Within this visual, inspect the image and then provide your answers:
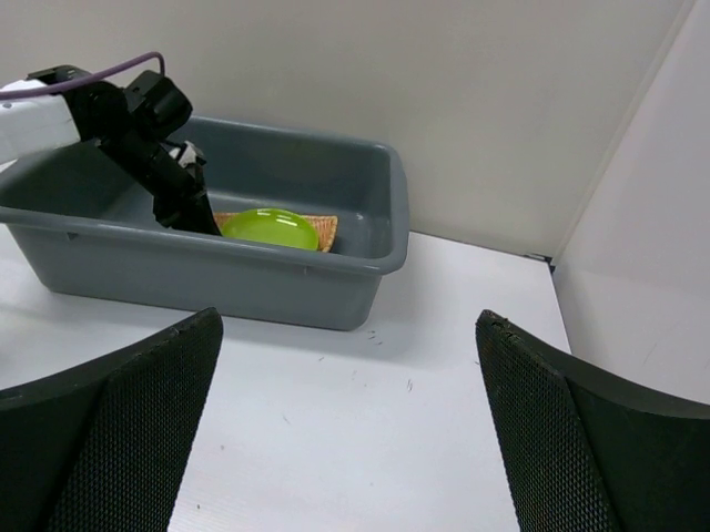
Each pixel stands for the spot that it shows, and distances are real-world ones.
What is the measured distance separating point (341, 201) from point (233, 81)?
0.275m

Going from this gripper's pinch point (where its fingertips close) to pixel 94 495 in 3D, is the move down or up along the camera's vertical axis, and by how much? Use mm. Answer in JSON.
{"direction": "down", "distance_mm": 25}

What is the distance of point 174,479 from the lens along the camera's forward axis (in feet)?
0.374

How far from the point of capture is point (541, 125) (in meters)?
0.690

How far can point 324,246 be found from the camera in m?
0.699

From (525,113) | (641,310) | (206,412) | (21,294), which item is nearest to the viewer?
(206,412)

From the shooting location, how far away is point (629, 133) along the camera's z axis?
65.3 cm

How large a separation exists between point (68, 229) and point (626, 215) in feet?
2.334

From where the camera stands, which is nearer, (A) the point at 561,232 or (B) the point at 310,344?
(B) the point at 310,344

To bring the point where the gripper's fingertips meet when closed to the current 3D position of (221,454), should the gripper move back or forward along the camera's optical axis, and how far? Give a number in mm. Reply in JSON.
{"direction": "forward", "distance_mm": 297}

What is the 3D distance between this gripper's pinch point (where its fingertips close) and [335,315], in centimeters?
42.3

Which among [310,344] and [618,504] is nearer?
[618,504]

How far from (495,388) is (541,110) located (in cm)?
65.9

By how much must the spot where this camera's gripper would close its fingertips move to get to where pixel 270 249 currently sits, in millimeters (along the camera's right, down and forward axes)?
(-100, -34, 339)

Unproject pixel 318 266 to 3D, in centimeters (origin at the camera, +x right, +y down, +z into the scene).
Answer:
(-5.2, 0.4, 49.1)

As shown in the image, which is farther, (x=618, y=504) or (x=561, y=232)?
(x=561, y=232)

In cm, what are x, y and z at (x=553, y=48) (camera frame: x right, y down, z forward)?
(27.1, -31.0, 62.1)

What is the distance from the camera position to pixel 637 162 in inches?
24.28

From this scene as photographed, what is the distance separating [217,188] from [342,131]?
254 mm

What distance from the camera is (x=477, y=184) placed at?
772 millimetres

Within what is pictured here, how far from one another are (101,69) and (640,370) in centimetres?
97.1

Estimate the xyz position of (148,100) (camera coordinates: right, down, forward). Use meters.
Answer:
(-0.255, -0.191, 0.507)

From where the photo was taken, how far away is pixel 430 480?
45.5 cm

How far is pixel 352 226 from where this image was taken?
2.594ft

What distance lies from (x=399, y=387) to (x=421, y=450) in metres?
0.085

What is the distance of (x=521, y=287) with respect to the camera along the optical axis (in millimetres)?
744

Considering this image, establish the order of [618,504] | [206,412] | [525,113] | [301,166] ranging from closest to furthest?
[618,504] < [206,412] < [525,113] < [301,166]
